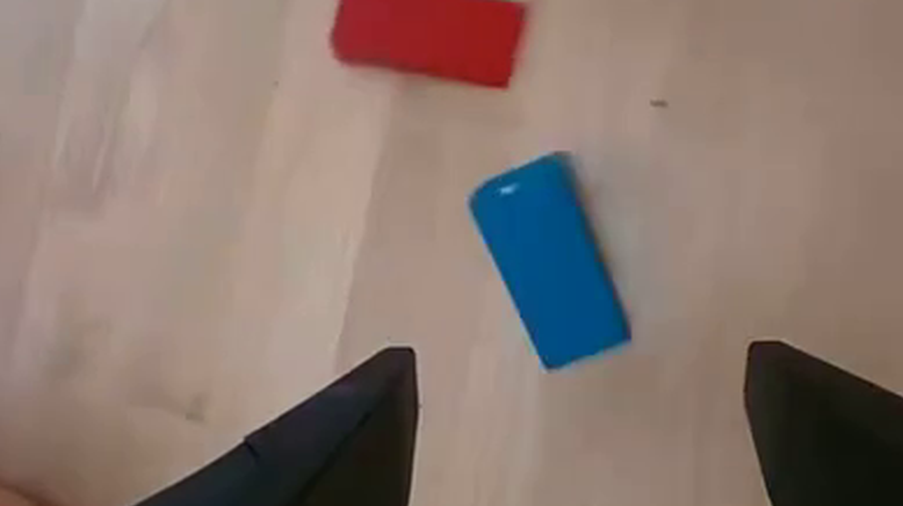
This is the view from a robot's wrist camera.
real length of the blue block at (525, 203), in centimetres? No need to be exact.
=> 6 cm.
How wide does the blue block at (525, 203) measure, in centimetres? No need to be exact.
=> 3 cm.
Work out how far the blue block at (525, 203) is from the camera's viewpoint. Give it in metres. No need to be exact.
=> 0.23 m.
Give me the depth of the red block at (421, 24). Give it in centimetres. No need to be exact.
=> 24 cm.
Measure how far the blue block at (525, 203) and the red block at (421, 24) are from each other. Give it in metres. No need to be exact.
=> 0.07 m.
